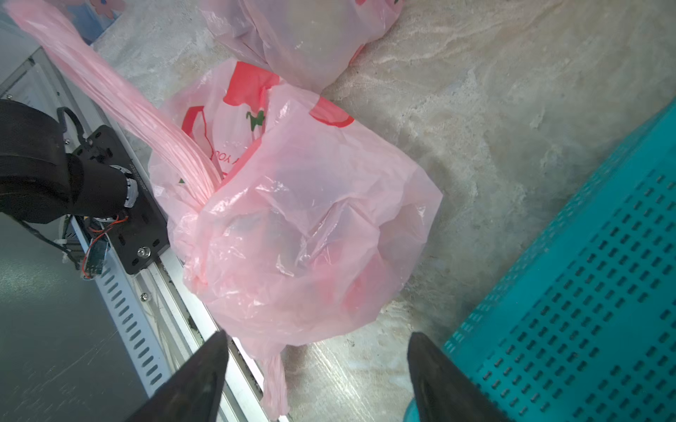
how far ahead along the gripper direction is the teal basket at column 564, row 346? Roughly 6.0 centimetres.
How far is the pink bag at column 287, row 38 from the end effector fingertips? Roughly 26.1 centimetres.
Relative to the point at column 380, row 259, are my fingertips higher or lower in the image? In the image, the fingertips appear lower than the point at column 380, row 259.
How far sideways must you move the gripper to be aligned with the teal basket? Around 18.6 centimetres to the right.
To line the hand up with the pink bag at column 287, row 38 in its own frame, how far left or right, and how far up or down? You'd move 4.0 centimetres to the left and 12.6 centimetres up.
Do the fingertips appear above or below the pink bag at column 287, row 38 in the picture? In the picture, the fingertips are below the pink bag at column 287, row 38.
